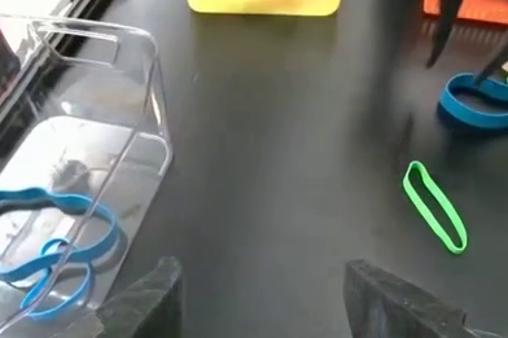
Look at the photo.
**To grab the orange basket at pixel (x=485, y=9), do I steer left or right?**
The orange basket at pixel (x=485, y=9)? right.

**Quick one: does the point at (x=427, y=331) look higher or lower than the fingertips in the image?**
The point at (x=427, y=331) is lower in the image.

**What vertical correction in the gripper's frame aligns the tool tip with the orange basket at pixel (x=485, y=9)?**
You'd move 9.6 cm up.

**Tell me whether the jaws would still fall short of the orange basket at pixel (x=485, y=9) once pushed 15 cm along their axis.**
yes

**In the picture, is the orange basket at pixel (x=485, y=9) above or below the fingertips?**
In the picture, the orange basket at pixel (x=485, y=9) is above the fingertips.

